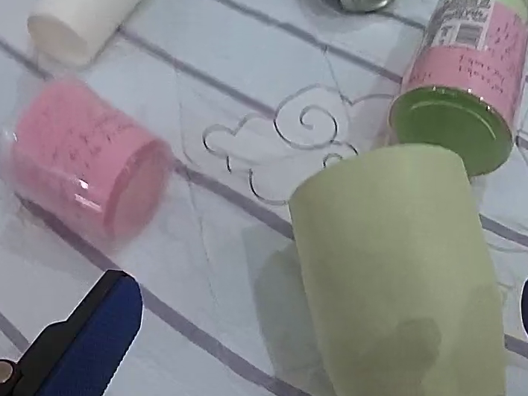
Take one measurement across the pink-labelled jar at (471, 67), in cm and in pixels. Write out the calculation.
True size ≈ 5.8 cm
Endpoints: (421, 44), (522, 90)
Apparent size = sqrt((522 - 421)^2 + (90 - 44)^2) = 111 px
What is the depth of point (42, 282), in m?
0.188
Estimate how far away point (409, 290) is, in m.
0.144
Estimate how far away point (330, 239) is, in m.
0.161
